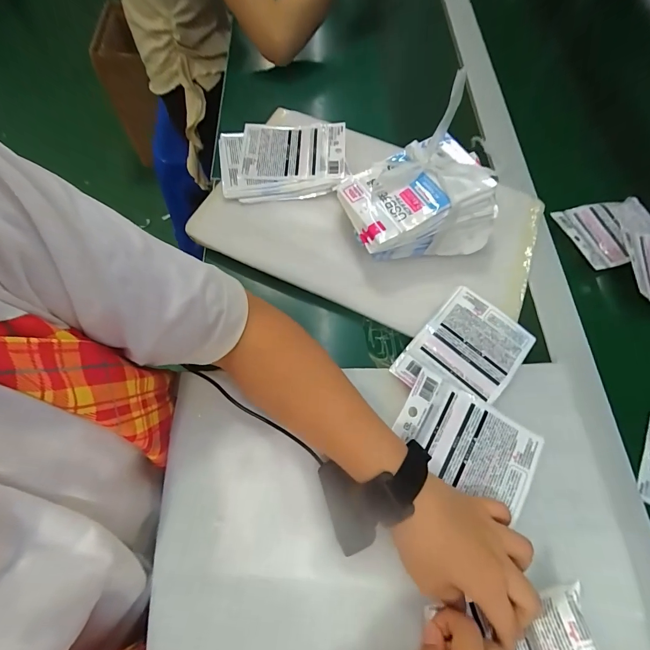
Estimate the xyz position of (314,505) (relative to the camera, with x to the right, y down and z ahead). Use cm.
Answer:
(-0.9, 16.1, 30.6)

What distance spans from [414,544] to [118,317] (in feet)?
0.857

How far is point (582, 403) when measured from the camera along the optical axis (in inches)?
13.86

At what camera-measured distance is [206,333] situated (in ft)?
0.942

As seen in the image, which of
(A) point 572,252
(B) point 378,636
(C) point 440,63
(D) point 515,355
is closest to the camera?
(B) point 378,636

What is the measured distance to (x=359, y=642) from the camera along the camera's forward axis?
274 mm

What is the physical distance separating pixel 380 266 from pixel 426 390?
0.154 metres

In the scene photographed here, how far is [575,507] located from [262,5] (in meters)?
0.717

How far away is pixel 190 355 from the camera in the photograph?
0.970 ft

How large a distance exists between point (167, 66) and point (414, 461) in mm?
793

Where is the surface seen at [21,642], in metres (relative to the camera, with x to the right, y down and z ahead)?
(-0.156, 0.163, 0.176)

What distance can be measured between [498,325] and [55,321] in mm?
400

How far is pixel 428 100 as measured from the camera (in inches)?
28.44

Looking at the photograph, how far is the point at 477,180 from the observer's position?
378 millimetres

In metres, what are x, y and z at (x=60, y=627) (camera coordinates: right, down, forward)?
(-0.153, 0.175, 0.199)

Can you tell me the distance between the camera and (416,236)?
376 mm

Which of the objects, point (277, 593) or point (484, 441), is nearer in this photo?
point (277, 593)

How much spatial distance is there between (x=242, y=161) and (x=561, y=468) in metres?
0.502

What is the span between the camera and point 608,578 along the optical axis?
29.4cm

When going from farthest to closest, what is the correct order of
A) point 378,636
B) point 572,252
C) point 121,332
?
point 572,252
point 378,636
point 121,332

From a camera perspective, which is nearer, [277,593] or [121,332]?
[121,332]

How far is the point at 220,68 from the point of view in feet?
2.188

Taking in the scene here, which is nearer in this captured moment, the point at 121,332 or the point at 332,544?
the point at 121,332
